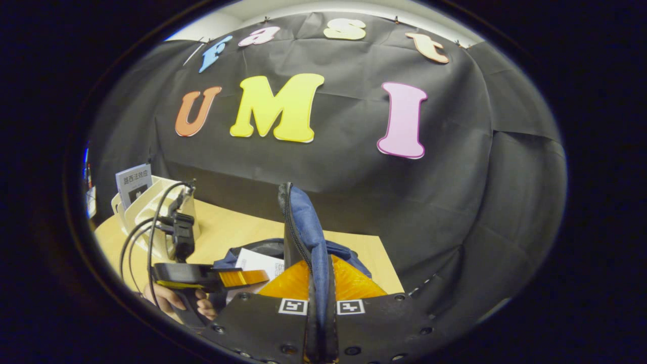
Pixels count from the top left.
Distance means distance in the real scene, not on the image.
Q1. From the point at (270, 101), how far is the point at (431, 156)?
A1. The direct distance between the point at (270, 101) and the point at (431, 156) works out to 625 mm.

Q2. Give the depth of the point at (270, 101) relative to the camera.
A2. In camera coordinates, the point at (270, 101) has a depth of 512 mm.

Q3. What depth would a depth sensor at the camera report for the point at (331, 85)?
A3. The picture puts the point at (331, 85) at a depth of 462 mm.

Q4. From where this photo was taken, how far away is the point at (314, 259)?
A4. In this image, the depth of the point at (314, 259) is roughly 118 mm.

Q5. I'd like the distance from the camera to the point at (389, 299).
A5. The camera is separated from the point at (389, 299) by 64 mm.

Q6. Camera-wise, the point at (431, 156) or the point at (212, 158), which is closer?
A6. In this photo, of the point at (431, 156) and the point at (212, 158), the one closer to the camera is the point at (431, 156).

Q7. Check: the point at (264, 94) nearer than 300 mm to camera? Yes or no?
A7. No

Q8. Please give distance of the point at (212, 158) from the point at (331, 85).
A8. The distance of the point at (212, 158) from the point at (331, 85) is about 590 mm.

